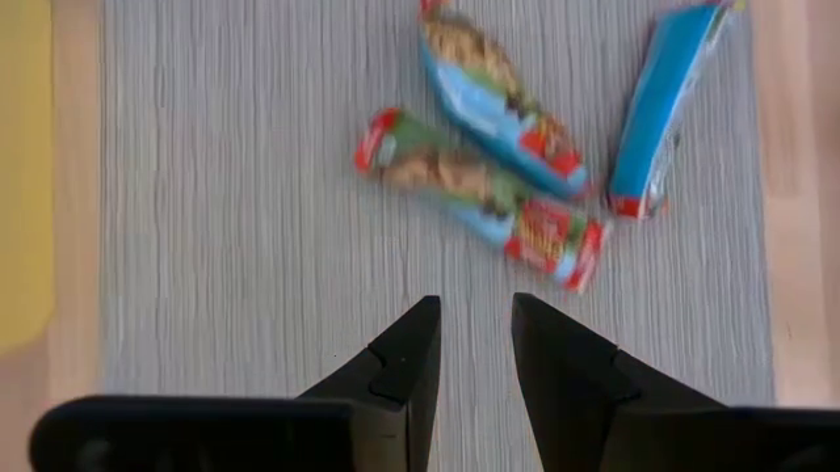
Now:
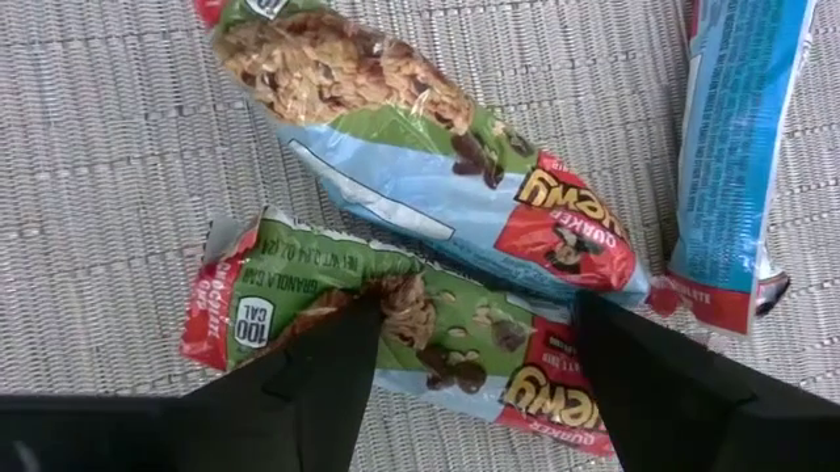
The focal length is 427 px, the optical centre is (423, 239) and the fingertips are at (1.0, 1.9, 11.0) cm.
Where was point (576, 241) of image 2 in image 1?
[554, 154]
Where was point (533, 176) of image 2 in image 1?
[538, 121]
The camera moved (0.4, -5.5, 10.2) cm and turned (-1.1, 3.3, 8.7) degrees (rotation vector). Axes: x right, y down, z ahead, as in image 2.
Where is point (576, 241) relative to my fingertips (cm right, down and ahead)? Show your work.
In image 1: (554, 154)
Lens distortion: small
With the camera's turn undone = (554, 154) rotated by (1.1, -3.3, -8.7) degrees = (513, 130)
Parallax in y = 130 − 241 = -111 px
Pixels from centre = 130 − 239 = -109 px
Depth = (focal length × move down − pixels from centre × move ahead) ÷ parallax = (427 × (-5.5) − (-109) × 10.2) ÷ (-111) = (-2348.5 − (-1111.8)) ÷ (-111) = -1236.7 ÷ (-111) = 11.1 cm
Right of the camera = (x − centre x) × depth ÷ focal length = (576 − 423) × 11.1 ÷ 427 = 4.0 cm
Down from the camera = (y − centre y) × depth ÷ focal length = (241 − 239) × 11.1 ÷ 427 = 0.1 cm
From the fingertips = (right, down, depth) − fingertips = (4.0, 0.1, 11.1) − (1.0, 1.9, 11.0) = (3.0, -1.8, 0.1) cm
Between the fingers? maybe
